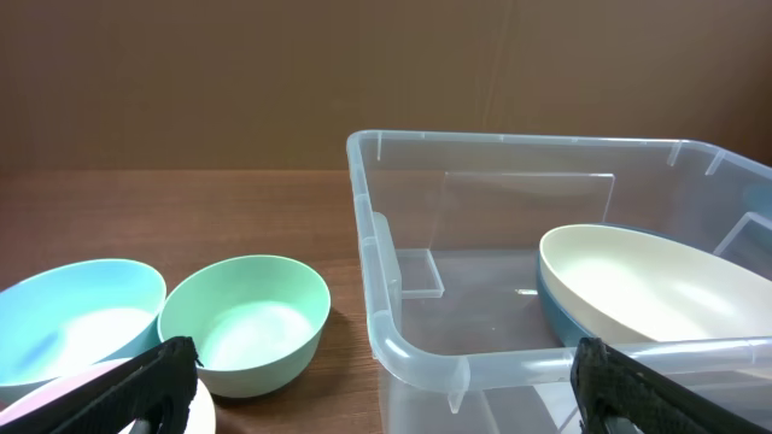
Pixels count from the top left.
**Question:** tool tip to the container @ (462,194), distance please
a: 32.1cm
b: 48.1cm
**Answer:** a: 32.1cm

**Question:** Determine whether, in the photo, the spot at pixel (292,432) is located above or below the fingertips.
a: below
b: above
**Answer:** a: below

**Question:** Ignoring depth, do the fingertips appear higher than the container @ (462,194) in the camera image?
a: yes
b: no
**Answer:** b: no

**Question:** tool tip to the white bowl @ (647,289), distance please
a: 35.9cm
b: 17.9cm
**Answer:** a: 35.9cm

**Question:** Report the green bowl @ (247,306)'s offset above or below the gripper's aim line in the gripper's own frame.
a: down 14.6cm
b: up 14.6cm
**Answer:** a: down 14.6cm

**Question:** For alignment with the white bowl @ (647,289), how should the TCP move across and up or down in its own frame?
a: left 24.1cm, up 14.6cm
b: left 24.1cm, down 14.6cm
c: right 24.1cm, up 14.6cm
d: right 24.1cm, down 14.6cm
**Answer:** d: right 24.1cm, down 14.6cm

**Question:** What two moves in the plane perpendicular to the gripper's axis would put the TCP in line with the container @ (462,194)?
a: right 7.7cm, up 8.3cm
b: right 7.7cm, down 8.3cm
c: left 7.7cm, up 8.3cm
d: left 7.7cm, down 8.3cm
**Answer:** b: right 7.7cm, down 8.3cm

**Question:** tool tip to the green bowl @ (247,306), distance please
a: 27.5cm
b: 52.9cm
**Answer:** a: 27.5cm

